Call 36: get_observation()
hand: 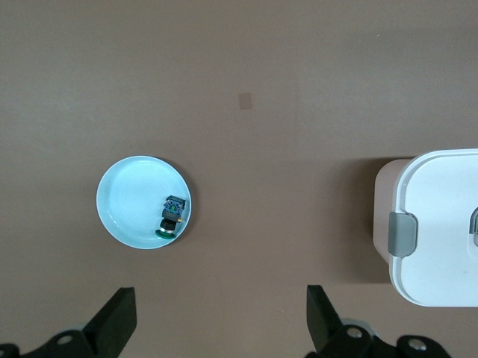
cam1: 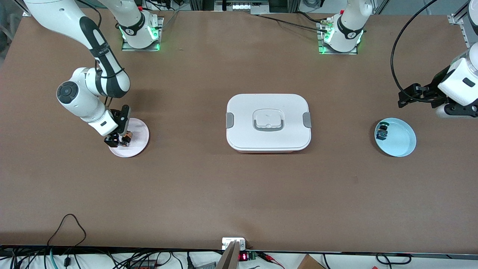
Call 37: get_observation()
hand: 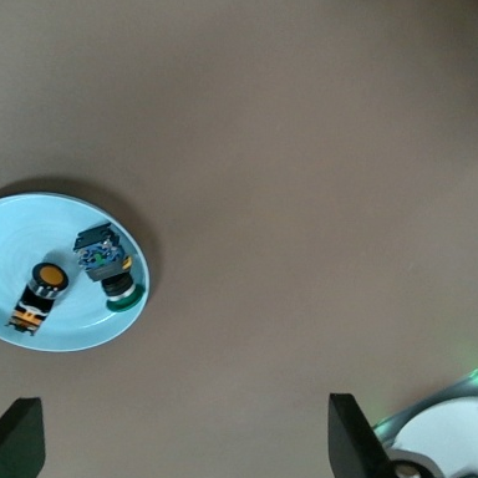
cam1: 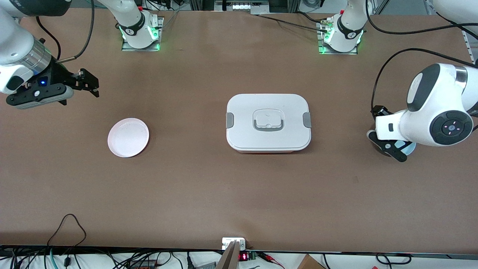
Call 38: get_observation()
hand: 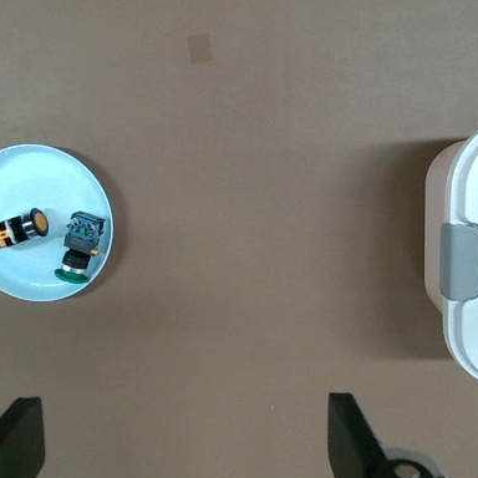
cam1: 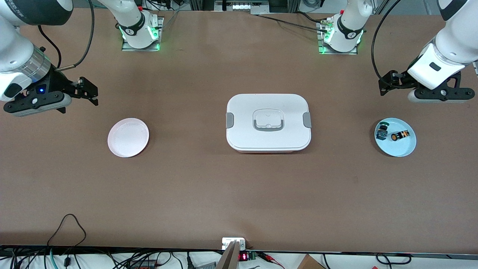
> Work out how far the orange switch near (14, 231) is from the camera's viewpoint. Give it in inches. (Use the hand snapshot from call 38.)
21.1 inches
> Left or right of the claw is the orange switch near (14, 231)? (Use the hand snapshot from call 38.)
left
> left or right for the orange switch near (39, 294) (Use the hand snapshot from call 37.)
left
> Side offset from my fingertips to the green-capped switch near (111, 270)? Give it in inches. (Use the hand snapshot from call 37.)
left by 3.4 inches
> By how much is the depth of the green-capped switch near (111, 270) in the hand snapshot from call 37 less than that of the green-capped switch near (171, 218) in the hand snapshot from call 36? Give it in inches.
4.4 inches
